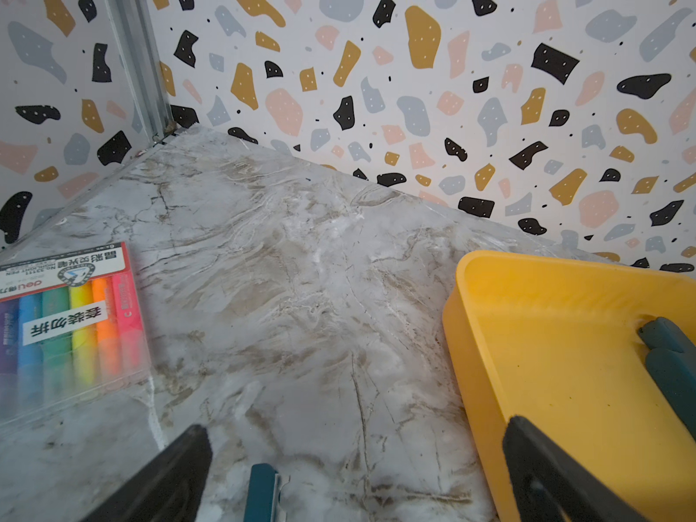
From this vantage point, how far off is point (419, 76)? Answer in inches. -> 14.8
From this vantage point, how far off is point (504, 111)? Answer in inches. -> 15.1
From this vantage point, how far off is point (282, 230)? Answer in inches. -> 13.9
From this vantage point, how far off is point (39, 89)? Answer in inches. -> 12.6
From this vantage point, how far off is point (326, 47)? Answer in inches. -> 14.8
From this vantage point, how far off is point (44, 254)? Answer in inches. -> 10.8
